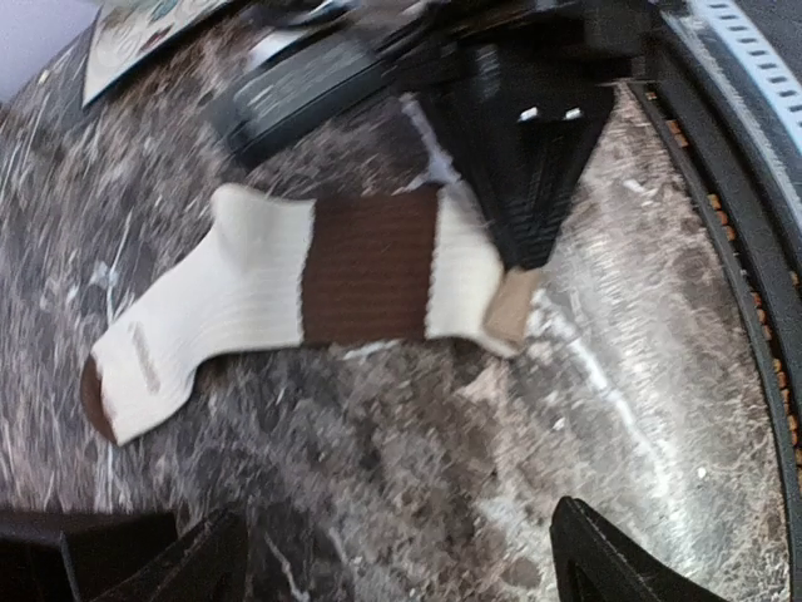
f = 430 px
To bring the tan cuff to the cream sock, should the robot move it toward the left or the right side of the image?
Left.
Does the tan cuff measure less than 30mm in width? (Y/N)
Y.
